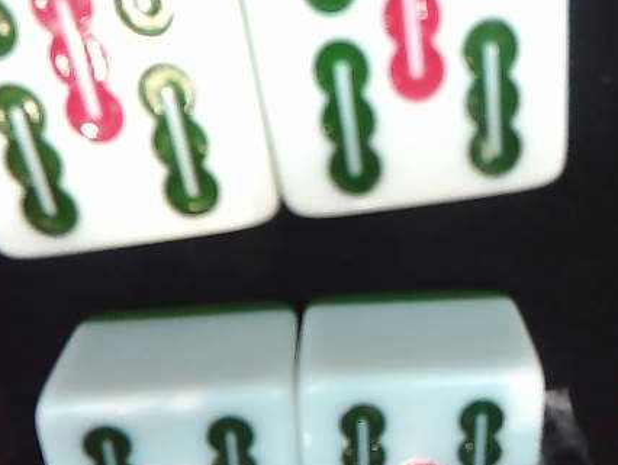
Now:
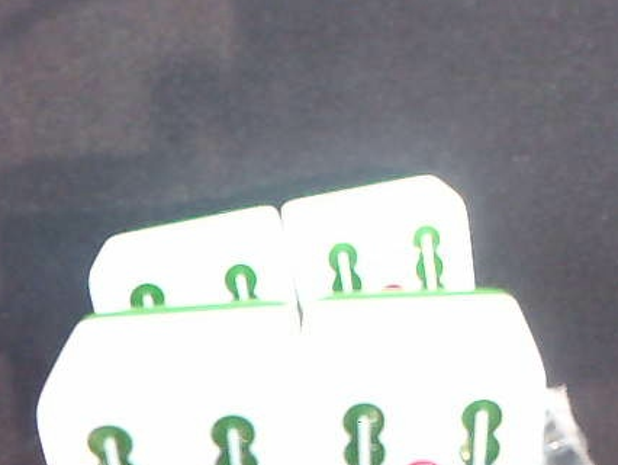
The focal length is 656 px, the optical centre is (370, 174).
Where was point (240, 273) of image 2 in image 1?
out of view
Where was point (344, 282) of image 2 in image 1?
out of view
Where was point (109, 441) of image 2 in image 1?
moved
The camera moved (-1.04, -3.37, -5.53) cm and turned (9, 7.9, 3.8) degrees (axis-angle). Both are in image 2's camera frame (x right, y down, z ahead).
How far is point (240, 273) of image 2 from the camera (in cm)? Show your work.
Match in image 1: out of view, so can't triangulate
Depth ≈ 11.5 cm
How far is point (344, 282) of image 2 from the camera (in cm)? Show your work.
Match in image 1: out of view, so can't triangulate
Depth ≈ 11.9 cm
